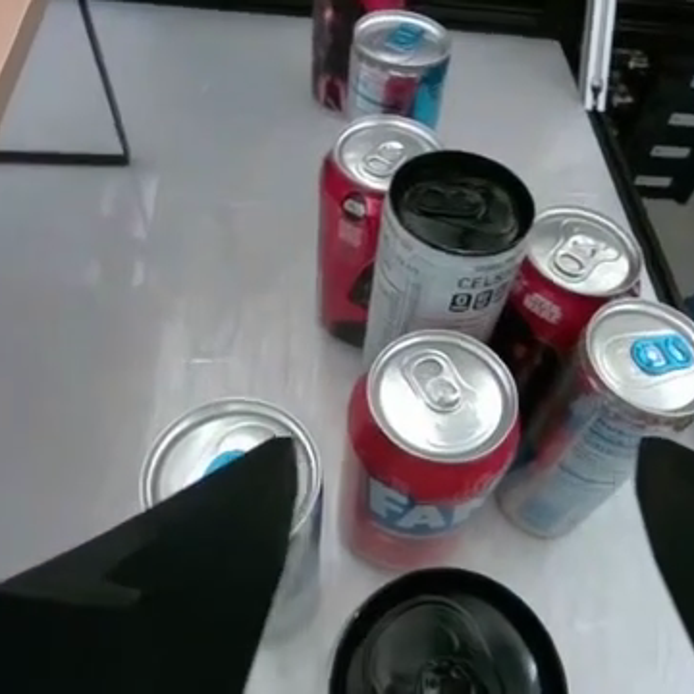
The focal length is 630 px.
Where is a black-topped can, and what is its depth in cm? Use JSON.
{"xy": [457, 209], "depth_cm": 23.0}
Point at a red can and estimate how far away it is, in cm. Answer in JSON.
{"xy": [430, 405], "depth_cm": 21.8}
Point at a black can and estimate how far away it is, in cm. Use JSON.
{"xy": [444, 635], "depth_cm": 14.7}
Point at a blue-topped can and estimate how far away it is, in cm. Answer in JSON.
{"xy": [401, 41], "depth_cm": 32.8}
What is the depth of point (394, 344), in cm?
22.9
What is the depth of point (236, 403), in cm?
19.3
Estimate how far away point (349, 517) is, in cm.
28.7
